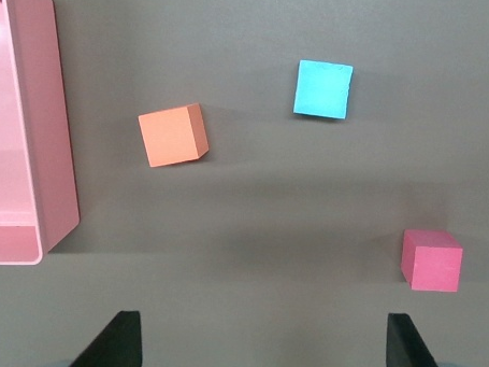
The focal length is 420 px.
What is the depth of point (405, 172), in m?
0.549
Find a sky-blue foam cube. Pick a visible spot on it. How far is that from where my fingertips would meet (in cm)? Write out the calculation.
Where the fingertips would meet: at (266, 322), depth ~ 16.4 cm
Sky-blue foam cube: at (324, 82), depth ~ 47.3 cm
Ahead = object depth - fingertip depth = 47.3 - 16.4 = 30.9 cm
Right of the fingertips ~ 4.6 cm
Down from the fingertips ~ -15.6 cm
Distance = sqrt(ahead**2 + right**2 + down**2) = sqrt(30.9**2 + 4.6**2 + (-15.6)**2) = 34.9 cm
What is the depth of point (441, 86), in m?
0.525
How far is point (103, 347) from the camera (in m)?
0.122
